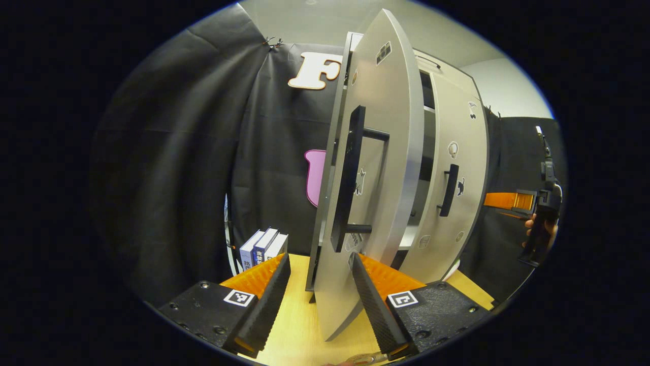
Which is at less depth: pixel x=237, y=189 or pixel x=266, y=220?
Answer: Pixel x=237, y=189.
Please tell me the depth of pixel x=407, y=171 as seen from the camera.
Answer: 0.103m.
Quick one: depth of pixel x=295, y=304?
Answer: 0.412m.
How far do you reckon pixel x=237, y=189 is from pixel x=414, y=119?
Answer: 0.668m.
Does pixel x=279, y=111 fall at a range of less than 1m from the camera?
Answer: Yes.
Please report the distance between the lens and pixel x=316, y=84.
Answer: 0.589m.
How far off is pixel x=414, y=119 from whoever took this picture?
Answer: 0.097m.
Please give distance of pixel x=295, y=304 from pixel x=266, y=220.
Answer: 0.435m.
